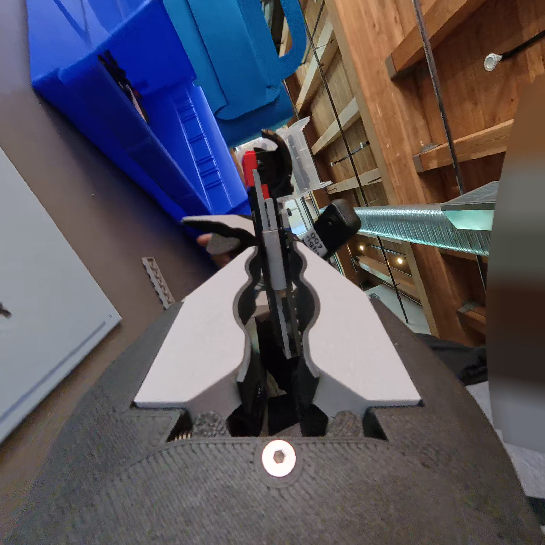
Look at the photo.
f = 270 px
distance camera the spot at pixel (184, 132)
(in inches)
Answer: 16 inches.
distance camera the spot at pixel (319, 53)
(in inches)
Answer: 193 inches.
distance camera the spot at pixel (385, 26)
(in inches)
Answer: 132 inches.
distance camera the spot at pixel (474, 46)
(in inches)
Answer: 102 inches.
distance camera the spot at pixel (340, 348)
(in inches)
Answer: 3 inches.
